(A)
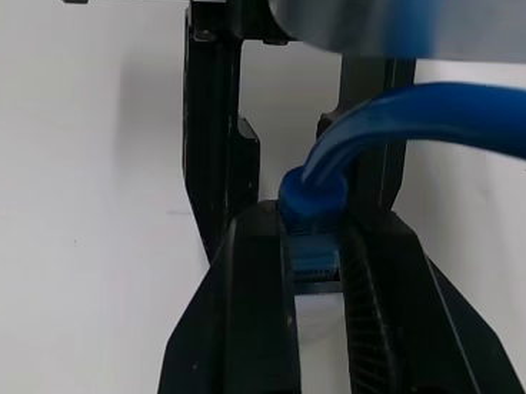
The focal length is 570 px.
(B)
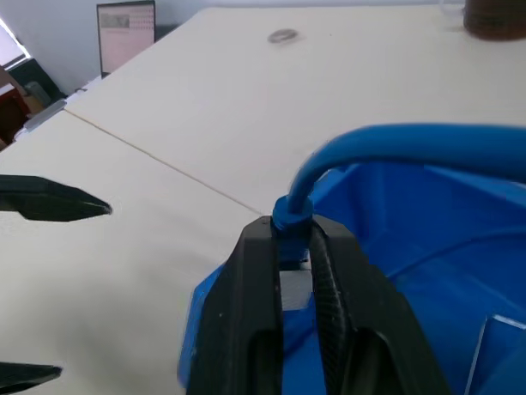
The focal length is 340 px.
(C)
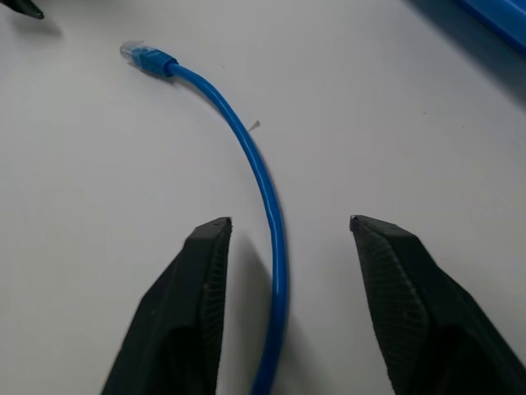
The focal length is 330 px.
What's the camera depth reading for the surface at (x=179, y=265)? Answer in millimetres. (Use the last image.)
around 70 mm
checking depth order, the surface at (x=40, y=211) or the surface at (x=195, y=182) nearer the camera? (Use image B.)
the surface at (x=40, y=211)
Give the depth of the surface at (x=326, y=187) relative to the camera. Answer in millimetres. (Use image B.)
around 195 mm
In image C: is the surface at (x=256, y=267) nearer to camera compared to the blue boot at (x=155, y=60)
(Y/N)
Y
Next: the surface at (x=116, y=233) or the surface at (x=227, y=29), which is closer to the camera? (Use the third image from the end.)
the surface at (x=227, y=29)
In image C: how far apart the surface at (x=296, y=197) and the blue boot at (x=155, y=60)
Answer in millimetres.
around 100 mm
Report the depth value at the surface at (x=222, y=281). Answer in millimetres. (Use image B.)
around 69 mm
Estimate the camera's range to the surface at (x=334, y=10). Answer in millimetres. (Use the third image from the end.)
around 60 mm
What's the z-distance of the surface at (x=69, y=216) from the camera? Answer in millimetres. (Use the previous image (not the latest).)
around 191 mm
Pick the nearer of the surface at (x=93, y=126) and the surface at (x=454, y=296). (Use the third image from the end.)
the surface at (x=454, y=296)
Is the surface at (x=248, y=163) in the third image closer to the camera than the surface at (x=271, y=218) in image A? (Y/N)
N
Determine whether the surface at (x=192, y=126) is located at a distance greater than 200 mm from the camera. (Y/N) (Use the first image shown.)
N
